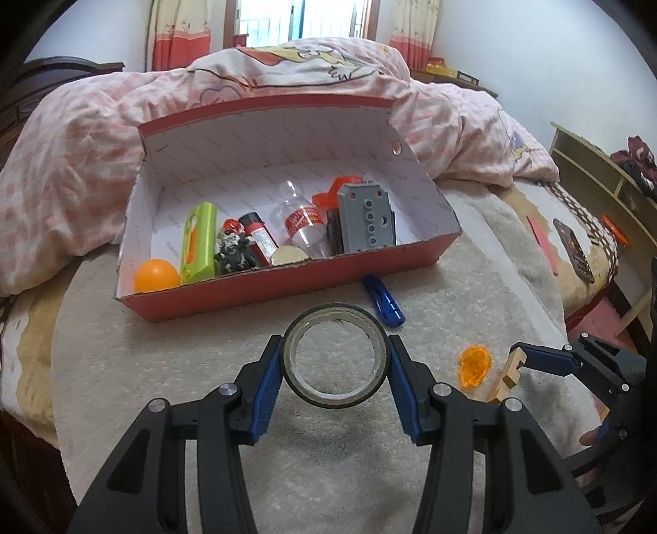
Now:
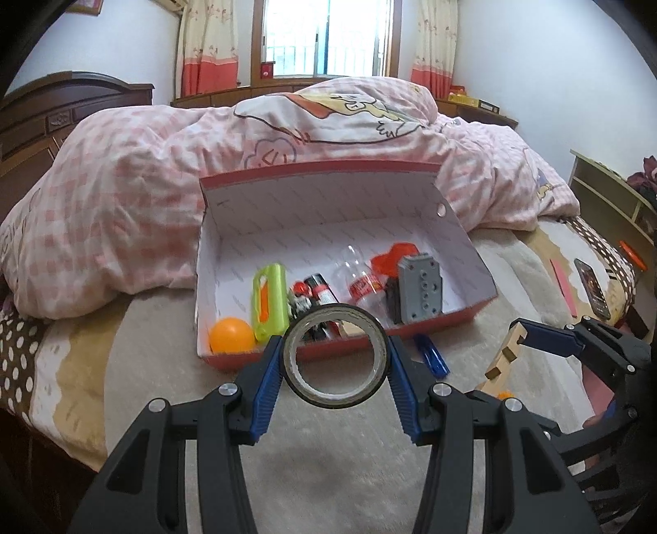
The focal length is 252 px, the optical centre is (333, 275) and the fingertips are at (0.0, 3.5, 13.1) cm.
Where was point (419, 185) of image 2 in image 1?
[371, 122]
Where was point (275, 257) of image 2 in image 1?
[213, 200]
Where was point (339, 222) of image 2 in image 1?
[285, 165]
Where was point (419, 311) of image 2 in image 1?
[365, 246]
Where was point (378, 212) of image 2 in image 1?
[328, 152]
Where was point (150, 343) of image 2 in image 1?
[91, 300]
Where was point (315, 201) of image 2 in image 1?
[257, 142]
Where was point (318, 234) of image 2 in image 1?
[261, 176]
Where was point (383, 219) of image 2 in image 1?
[333, 160]
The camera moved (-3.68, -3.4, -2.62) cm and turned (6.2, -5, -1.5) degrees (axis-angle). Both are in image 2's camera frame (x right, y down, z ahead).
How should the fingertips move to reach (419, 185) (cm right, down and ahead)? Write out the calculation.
Same point in image 1: (371, 122)
Lens distortion: too large to triangulate
Estimated depth ~ 29.0 cm
Right of the camera ~ 10.7 cm
Down from the camera ~ -11.3 cm
From the fingertips = (right, down, depth) - fingertips = (10.7, -11.3, 29.0) - (0.0, 3.5, 13.1) = (10.7, -14.8, 15.9) cm
Would the fingertips close on that exact spot? no
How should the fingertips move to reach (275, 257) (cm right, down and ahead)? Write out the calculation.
Same point in image 1: (213, 200)
Lens distortion: too large to triangulate
Estimated depth ~ 27.6 cm
Right of the camera ~ -6.5 cm
Down from the camera ~ -2.0 cm
From the fingertips = (right, down, depth) - fingertips = (-6.5, -2.0, 27.6) - (0.0, 3.5, 13.1) = (-6.5, -5.5, 14.5) cm
Would the fingertips close on that exact spot? no
